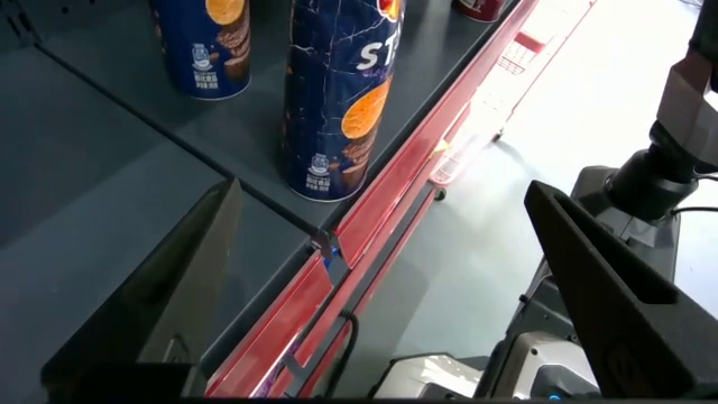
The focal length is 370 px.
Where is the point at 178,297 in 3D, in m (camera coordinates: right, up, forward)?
(-0.040, -0.020, 0.083)

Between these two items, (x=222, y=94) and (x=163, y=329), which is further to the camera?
(x=222, y=94)

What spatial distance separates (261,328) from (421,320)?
116.5 cm

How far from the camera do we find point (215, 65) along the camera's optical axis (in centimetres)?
28.5

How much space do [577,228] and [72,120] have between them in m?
0.33

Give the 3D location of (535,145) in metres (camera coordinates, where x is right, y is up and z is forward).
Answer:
(0.932, 0.337, 1.951)

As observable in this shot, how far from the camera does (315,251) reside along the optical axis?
0.808ft

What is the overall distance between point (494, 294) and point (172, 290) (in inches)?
59.23

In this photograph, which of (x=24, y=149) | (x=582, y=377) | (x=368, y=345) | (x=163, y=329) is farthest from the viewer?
(x=368, y=345)

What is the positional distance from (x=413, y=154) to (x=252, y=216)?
15.8 cm

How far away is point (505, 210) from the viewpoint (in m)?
1.69

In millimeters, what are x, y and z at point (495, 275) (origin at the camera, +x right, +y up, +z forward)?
(547, -265, 1488)

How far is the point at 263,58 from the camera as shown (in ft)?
1.14

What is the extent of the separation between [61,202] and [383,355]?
3.633 ft

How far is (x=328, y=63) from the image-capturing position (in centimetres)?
18.6

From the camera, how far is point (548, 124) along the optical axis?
6.738 ft

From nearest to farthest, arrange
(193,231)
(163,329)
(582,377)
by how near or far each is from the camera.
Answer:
(163,329)
(193,231)
(582,377)

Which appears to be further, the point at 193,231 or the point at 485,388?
the point at 485,388

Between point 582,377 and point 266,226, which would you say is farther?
point 582,377

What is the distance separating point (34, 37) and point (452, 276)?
4.450ft

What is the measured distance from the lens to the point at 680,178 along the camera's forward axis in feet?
1.54

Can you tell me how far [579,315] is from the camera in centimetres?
10.0

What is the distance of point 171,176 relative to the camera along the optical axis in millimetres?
262
